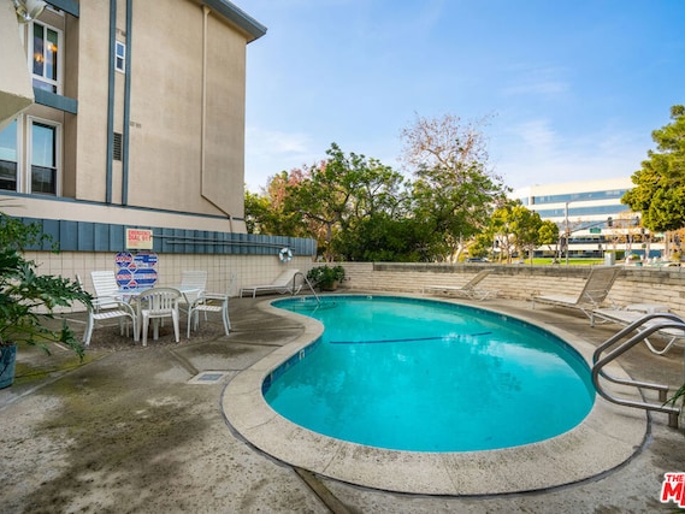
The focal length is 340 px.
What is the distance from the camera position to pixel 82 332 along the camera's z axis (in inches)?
210

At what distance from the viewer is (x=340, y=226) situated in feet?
52.2

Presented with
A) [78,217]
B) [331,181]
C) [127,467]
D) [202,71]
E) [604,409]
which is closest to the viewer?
[127,467]

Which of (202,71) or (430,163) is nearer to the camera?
(202,71)

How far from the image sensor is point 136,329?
15.5ft

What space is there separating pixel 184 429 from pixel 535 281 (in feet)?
32.9

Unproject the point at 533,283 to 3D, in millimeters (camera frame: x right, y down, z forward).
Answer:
(5476, 758, 9903)

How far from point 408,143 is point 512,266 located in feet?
31.1

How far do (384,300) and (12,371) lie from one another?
9.13 meters

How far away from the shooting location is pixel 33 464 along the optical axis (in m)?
1.91

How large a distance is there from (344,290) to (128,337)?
839 cm

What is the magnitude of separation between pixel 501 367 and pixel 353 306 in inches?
223

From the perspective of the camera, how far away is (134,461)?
1.95m

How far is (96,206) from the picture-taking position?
8.56 metres

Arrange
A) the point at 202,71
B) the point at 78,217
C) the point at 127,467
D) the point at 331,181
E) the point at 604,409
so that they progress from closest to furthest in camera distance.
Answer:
the point at 127,467 < the point at 604,409 < the point at 78,217 < the point at 202,71 < the point at 331,181

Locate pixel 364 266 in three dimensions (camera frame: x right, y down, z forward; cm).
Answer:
(86, 38, 1368)

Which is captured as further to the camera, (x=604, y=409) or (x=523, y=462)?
(x=604, y=409)

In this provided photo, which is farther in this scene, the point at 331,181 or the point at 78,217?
the point at 331,181

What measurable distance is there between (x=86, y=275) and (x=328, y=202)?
9651 mm

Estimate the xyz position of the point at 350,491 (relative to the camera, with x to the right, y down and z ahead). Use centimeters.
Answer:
(4, 121, 175)

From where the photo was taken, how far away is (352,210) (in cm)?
1598

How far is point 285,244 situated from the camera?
12.7 meters

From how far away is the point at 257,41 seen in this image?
13497 mm
